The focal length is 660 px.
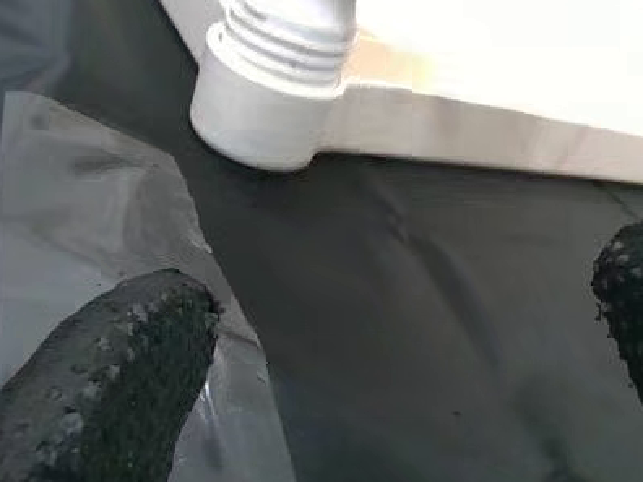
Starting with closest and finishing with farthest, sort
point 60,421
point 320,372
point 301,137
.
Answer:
1. point 60,421
2. point 320,372
3. point 301,137

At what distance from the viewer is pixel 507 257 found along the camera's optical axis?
0.993ft

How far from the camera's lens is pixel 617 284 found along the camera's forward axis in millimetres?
92

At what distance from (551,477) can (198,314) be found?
15.8 cm

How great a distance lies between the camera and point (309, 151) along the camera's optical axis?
0.906 ft

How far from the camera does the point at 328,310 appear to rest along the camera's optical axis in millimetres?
228

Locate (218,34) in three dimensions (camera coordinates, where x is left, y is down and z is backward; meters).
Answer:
(0.039, -0.079, -0.257)

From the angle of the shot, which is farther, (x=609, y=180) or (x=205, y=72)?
(x=609, y=180)

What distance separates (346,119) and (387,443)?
0.152 m

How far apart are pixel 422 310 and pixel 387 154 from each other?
0.103m

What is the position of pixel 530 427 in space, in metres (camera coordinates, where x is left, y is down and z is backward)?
(-0.071, 0.064, -0.223)

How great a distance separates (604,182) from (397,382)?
0.301m

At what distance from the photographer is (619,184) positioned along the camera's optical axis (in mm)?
460

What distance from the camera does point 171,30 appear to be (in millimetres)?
342

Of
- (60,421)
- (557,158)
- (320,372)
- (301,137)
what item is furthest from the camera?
(557,158)

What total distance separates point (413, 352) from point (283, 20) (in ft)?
0.420

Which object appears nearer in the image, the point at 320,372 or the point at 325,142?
the point at 320,372

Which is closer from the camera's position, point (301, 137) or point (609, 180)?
point (301, 137)

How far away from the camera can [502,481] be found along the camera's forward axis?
0.200m

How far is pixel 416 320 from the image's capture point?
0.244m

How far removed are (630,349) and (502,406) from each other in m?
0.145

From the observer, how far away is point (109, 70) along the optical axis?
284 mm

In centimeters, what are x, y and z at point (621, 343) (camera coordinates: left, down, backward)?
(-4.3, 1.5, -9.4)
